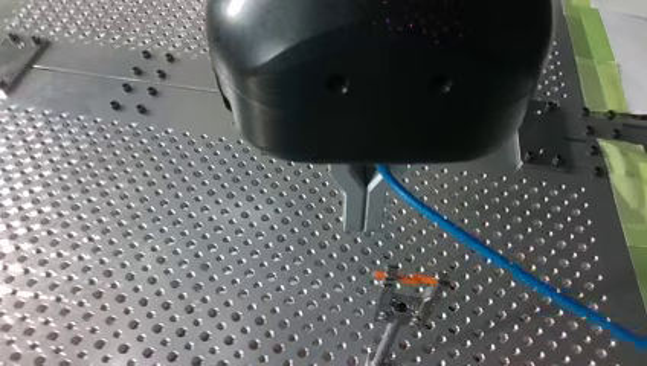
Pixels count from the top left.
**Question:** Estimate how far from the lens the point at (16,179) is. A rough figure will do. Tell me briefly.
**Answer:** In camera coordinates, the point at (16,179) has a depth of 46 cm.

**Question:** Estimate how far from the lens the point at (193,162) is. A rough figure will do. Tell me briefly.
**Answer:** In camera coordinates, the point at (193,162) has a depth of 48 cm.

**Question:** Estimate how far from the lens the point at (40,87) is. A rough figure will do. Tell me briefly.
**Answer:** In camera coordinates, the point at (40,87) has a depth of 54 cm.

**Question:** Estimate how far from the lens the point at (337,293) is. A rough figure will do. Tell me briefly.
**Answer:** In camera coordinates, the point at (337,293) has a depth of 40 cm.

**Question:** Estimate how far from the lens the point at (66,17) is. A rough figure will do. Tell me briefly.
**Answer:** In camera coordinates, the point at (66,17) has a depth of 61 cm.

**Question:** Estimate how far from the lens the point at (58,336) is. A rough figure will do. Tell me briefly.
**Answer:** In camera coordinates, the point at (58,336) has a depth of 37 cm.

